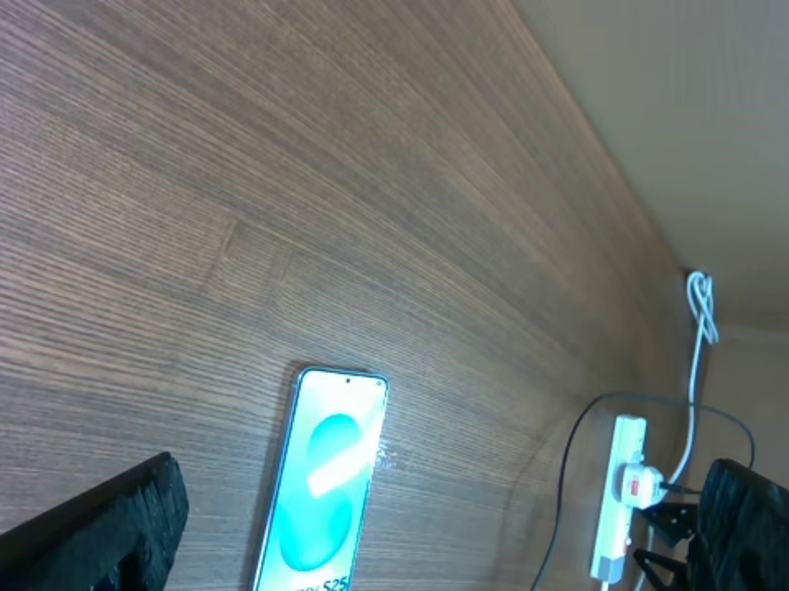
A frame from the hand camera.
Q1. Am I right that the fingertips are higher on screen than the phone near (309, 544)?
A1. yes

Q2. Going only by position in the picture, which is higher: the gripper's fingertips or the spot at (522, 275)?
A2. the spot at (522, 275)

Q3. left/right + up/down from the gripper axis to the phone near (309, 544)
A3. 3.3 inches to the left / 7.8 inches down

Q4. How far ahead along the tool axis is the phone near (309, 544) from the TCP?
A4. 5.8 inches

